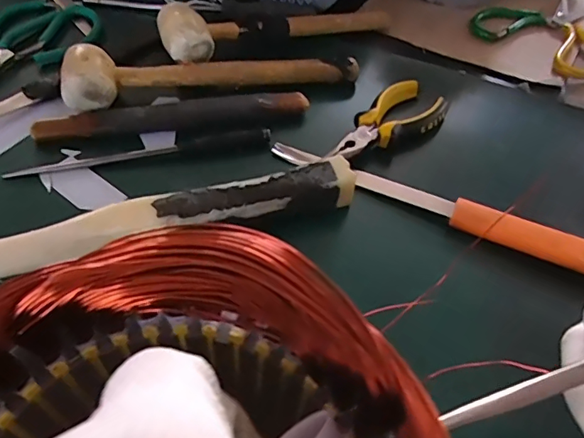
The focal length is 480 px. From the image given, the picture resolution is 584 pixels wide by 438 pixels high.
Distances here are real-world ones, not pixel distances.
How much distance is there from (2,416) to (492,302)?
0.977 feet

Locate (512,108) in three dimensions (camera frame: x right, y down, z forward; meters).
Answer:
(0.217, -0.109, 0.477)

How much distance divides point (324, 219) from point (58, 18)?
37.5 centimetres

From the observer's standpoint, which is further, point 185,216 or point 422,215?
point 422,215

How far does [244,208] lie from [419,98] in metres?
0.233

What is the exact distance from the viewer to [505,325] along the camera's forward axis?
33.1cm

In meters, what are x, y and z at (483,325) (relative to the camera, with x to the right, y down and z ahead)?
(0.133, 0.074, 0.336)

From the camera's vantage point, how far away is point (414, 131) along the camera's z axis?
1.367ft

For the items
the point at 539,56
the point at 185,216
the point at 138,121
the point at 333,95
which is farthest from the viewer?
the point at 539,56

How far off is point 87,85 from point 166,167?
9.5cm

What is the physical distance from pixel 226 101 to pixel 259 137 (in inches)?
1.81

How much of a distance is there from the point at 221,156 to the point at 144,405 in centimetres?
32.4

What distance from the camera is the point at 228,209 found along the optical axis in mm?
330

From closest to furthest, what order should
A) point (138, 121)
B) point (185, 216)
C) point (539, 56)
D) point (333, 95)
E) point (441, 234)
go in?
point (185, 216) < point (441, 234) < point (138, 121) < point (333, 95) < point (539, 56)

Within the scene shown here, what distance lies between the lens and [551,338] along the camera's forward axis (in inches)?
12.52

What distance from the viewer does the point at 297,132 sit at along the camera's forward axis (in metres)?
0.450

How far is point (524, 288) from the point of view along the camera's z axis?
336 millimetres

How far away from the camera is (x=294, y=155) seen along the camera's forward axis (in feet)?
1.319

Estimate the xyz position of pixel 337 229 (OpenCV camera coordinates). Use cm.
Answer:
(3.5, 0.8, 37.4)

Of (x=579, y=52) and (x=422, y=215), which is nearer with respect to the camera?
(x=422, y=215)

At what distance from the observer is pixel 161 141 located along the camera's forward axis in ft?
1.353

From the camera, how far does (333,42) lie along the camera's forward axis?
0.520 m

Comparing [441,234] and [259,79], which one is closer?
[441,234]
